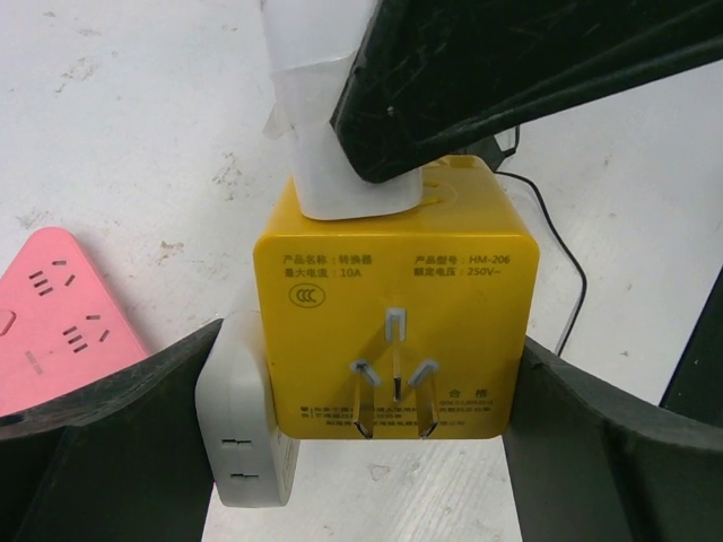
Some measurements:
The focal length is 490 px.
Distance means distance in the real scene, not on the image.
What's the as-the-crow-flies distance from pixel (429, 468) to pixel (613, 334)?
16.5 cm
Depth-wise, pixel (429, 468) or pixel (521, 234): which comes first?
Pixel (521, 234)
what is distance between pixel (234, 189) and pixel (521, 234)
29.5 cm
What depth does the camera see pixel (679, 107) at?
39.9 cm
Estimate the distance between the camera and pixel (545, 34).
7.2 cm
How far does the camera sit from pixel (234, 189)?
36.0 cm
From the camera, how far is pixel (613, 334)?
34.8 cm
